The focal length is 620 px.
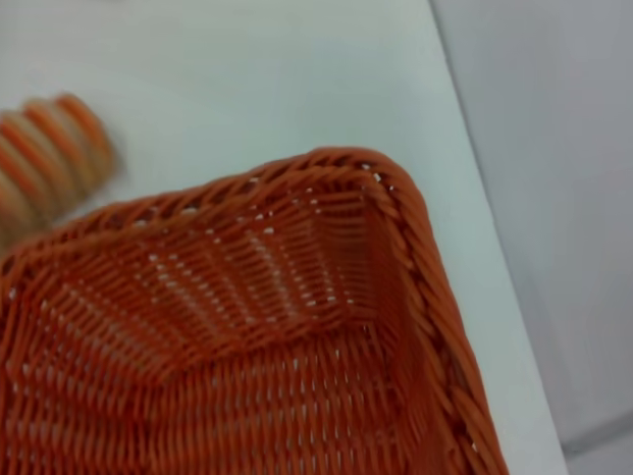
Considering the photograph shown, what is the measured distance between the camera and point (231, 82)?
0.435m

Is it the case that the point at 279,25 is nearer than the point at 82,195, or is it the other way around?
the point at 82,195

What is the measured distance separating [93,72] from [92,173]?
9.9 centimetres

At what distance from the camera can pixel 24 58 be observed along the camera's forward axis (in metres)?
0.402

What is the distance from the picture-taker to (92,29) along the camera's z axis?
42.6cm

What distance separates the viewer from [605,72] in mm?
338

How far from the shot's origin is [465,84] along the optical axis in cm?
46.8

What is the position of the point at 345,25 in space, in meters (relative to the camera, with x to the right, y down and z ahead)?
(0.023, -0.168, 0.493)

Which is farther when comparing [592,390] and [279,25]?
[279,25]

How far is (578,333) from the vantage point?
354 mm

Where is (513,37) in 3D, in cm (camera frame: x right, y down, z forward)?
(12.9, -13.2, 40.9)

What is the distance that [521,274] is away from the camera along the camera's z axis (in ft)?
1.318

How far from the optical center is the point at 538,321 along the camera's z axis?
15.17 inches

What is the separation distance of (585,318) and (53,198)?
0.974 feet

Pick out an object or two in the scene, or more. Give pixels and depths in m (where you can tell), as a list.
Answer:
- orange basket (263, 351)
- long bread (43, 162): 0.319 m

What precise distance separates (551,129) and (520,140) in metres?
0.030

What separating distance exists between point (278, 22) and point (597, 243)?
282 mm
